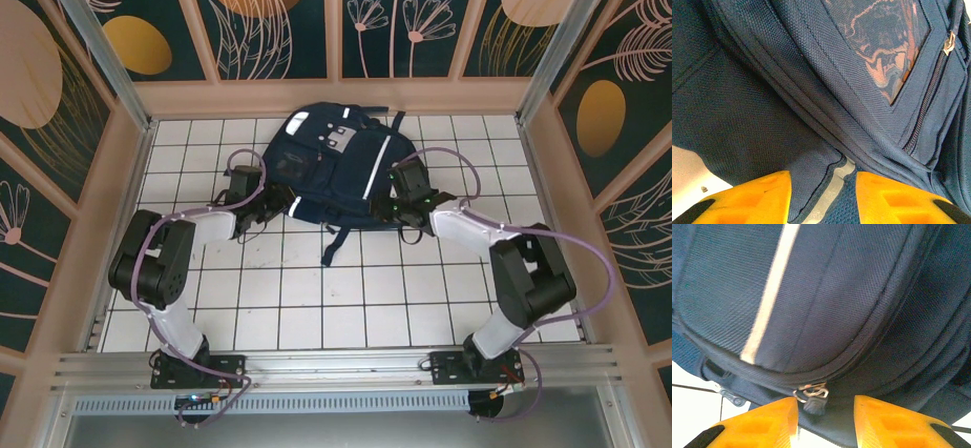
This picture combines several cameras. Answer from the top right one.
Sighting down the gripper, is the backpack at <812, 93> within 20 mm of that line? no
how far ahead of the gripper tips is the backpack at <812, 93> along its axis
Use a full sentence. Counting only the direction the gripper points, the backpack at <812, 93> is ahead of the jaw tips by 2.2 cm.
